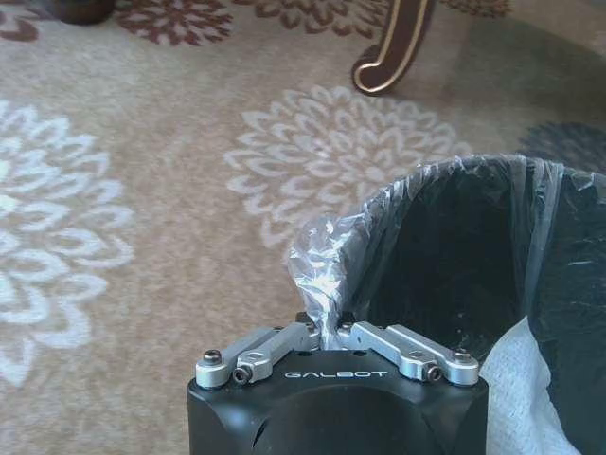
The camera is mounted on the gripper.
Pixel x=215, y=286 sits 437 mm from the camera.
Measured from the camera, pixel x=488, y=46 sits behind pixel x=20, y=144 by 437 mm.
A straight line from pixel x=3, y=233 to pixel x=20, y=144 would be 141 mm long.
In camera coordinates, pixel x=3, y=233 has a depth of 419 mm.
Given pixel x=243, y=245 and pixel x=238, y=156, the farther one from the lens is pixel x=238, y=156.
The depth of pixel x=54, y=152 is 493 mm.
